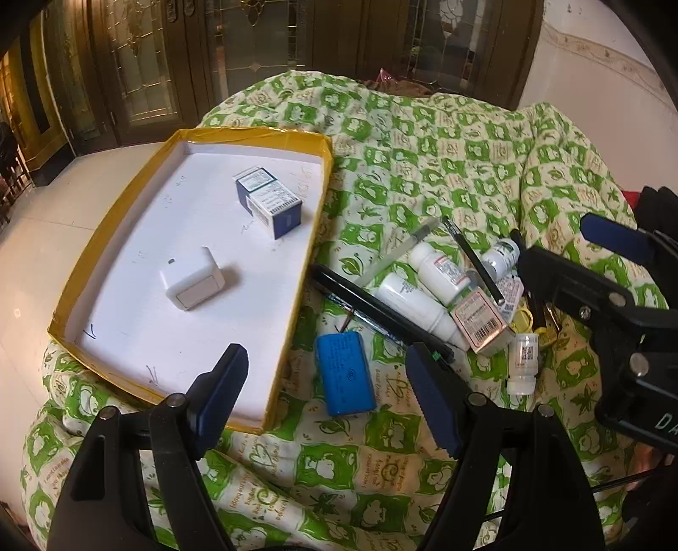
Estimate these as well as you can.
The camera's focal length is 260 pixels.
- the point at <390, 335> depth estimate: 21 cm
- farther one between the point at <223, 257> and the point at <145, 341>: the point at <223, 257>
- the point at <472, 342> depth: 18 cm
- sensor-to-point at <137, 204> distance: 24 cm
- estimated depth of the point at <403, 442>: 16 cm
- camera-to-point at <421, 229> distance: 27 cm
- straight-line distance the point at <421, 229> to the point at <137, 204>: 33 cm
